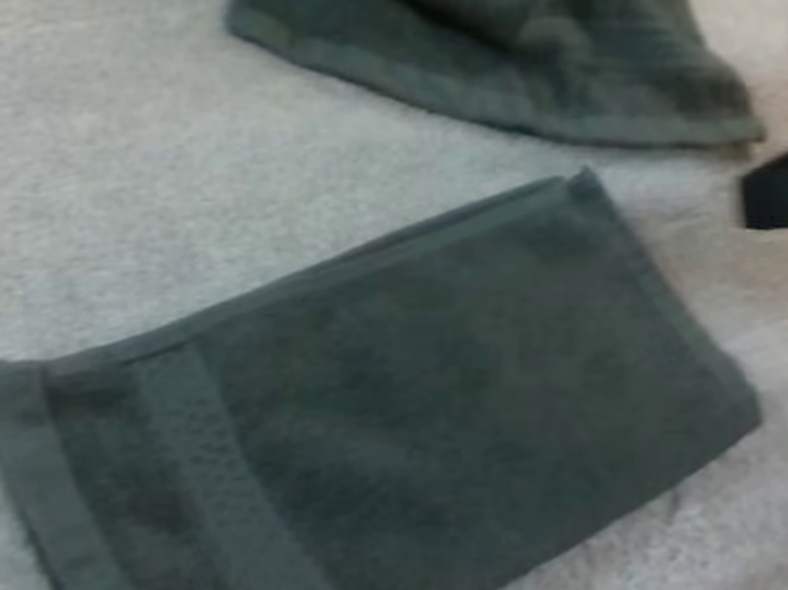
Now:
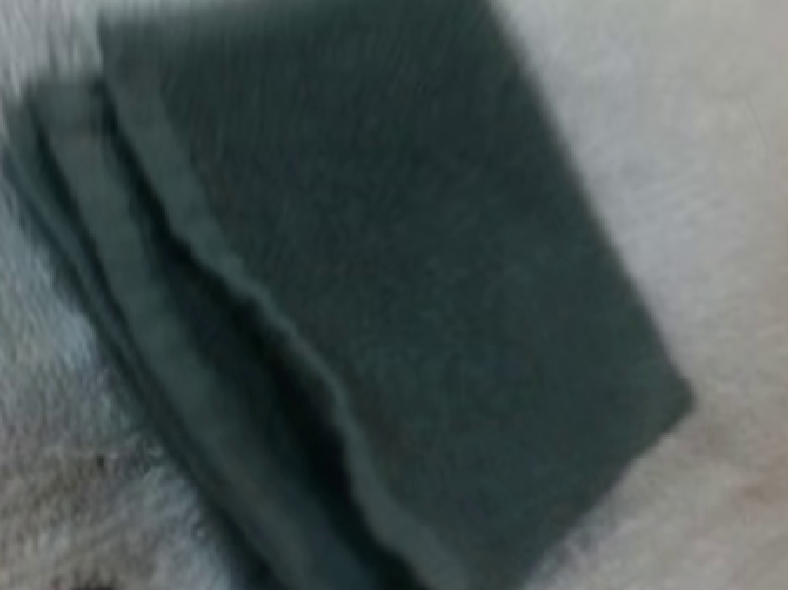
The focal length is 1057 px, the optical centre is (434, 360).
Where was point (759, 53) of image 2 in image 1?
out of view
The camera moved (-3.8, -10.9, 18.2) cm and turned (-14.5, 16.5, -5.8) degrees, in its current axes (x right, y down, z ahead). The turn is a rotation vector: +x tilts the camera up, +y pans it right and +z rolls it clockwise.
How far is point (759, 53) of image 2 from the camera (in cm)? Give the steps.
In image 1: out of view, so can't triangulate
Estimated depth: about 41.2 cm
